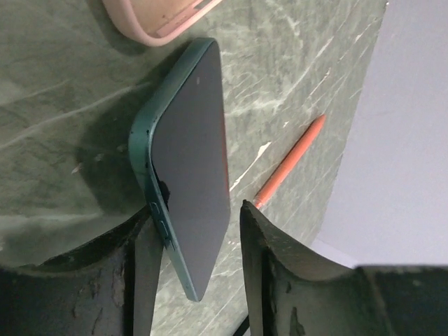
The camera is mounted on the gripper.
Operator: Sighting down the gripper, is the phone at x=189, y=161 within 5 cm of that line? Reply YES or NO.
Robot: YES.
